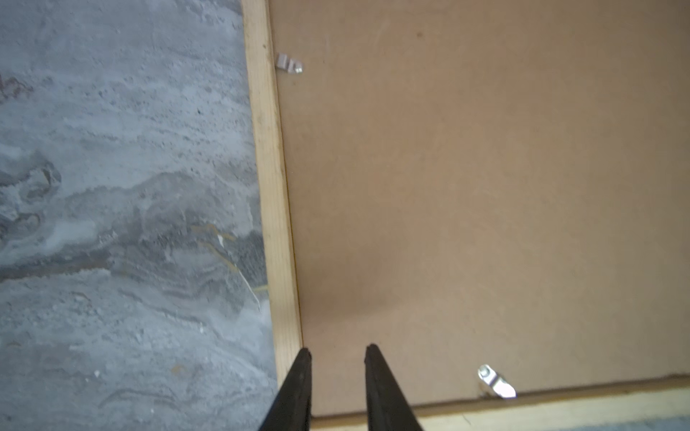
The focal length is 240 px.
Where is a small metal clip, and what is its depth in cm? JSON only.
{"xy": [490, 376], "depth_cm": 14.2}
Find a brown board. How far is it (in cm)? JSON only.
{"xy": [487, 128], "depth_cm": 14.9}
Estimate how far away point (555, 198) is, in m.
0.146
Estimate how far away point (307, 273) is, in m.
0.146
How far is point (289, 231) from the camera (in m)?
0.142
